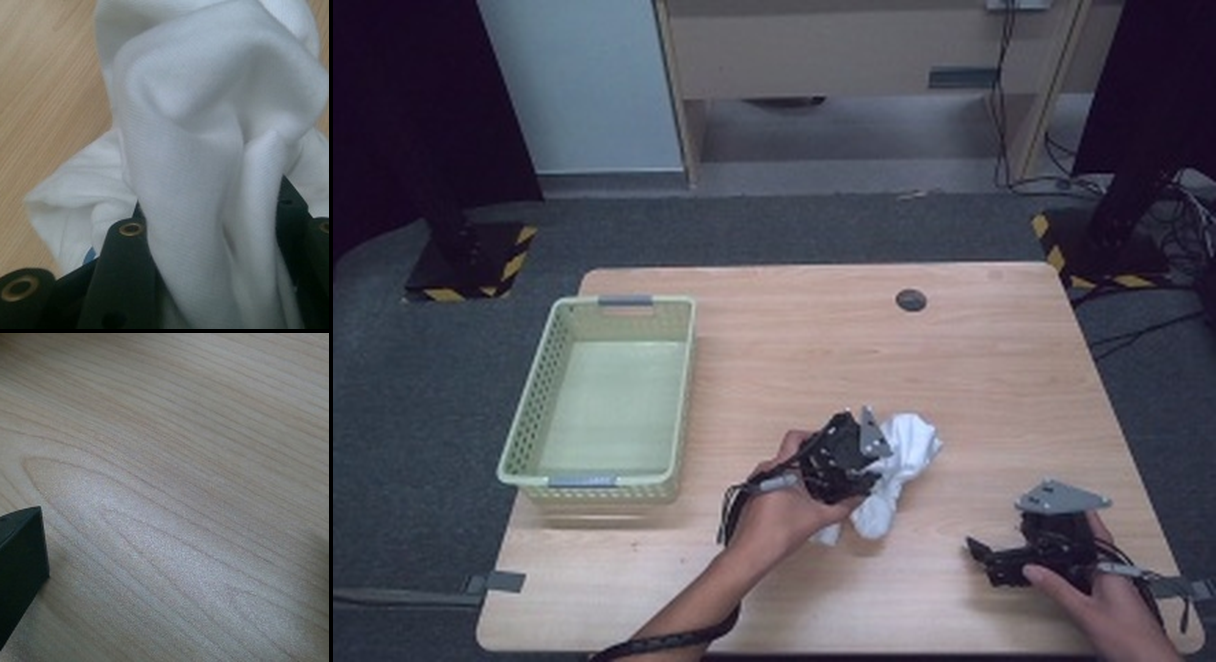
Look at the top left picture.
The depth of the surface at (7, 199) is 19 cm.
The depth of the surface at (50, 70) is 21 cm.
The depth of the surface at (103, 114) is 19 cm.
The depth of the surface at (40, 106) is 20 cm.
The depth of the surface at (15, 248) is 17 cm.
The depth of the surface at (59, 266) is 16 cm.
